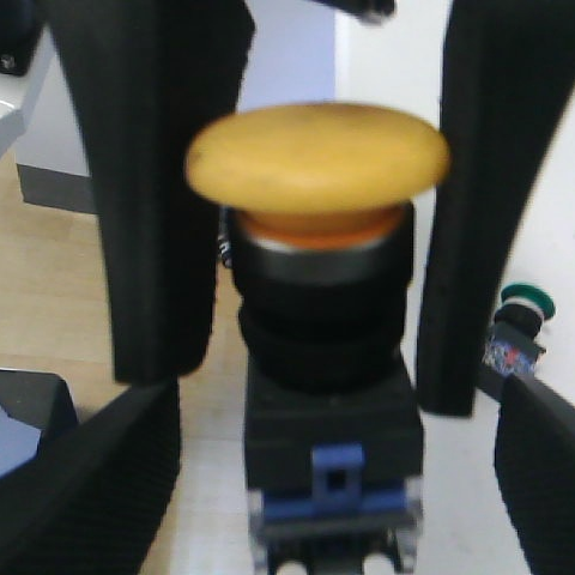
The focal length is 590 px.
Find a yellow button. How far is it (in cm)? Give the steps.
Pixel: (309, 158)
Edges: (186, 164), (449, 153)
Span in pixels = √((449 − 186)² + (164 − 153)²) = 263 px
Actual span ≈ 3.9 cm
Depth = focal length × actual span ÷ span in pixels = 590 × 3.9 ÷ 263 = 8.7 cm
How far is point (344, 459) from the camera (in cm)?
9.8
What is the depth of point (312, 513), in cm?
10.1
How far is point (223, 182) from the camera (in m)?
0.082
